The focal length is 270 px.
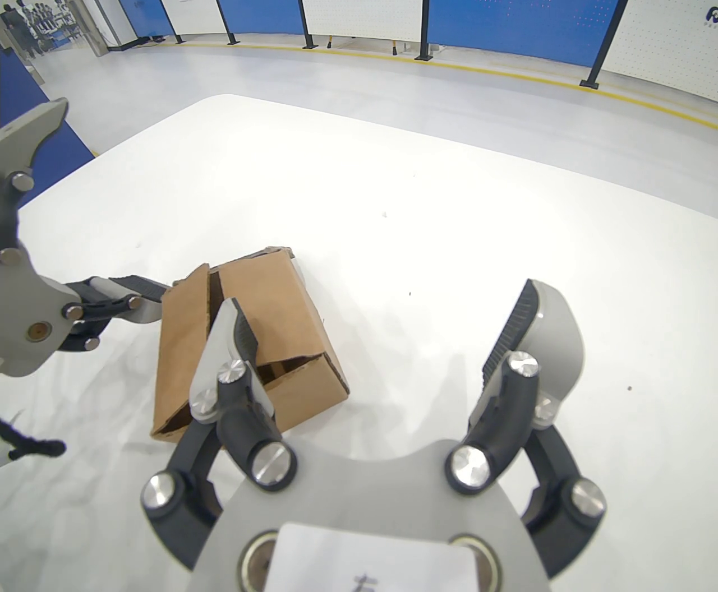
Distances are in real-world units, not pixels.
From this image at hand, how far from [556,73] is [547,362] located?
10.623 ft

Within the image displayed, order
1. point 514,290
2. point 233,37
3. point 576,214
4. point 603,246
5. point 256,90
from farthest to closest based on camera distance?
point 233,37 → point 256,90 → point 576,214 → point 603,246 → point 514,290

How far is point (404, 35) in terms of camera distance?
104.22 inches

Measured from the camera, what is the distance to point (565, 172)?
1.103 feet

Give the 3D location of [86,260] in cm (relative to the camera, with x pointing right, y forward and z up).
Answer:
(-33.0, 28.0, 2.9)

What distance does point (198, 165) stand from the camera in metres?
0.380

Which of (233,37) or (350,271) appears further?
(233,37)

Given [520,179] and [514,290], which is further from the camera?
[520,179]

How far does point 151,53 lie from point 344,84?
12.765 ft

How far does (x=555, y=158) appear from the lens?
1555 mm

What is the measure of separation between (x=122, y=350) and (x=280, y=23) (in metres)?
4.605

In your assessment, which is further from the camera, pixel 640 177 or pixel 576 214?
pixel 640 177

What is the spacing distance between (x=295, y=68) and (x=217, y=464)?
140.27 inches

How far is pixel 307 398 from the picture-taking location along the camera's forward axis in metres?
0.151

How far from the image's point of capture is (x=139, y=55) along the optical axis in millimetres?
3726

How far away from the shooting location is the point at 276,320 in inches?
5.24

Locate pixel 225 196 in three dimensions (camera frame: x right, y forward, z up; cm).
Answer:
(-18.6, 33.2, 11.4)

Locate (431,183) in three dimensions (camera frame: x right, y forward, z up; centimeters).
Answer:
(7.5, 33.1, 12.6)

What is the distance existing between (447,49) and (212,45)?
341.1 cm

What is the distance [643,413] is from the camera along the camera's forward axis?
177 mm

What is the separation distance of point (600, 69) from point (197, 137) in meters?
2.983

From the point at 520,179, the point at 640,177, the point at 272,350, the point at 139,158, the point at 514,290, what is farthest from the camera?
the point at 640,177

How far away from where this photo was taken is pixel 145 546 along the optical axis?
0.142m
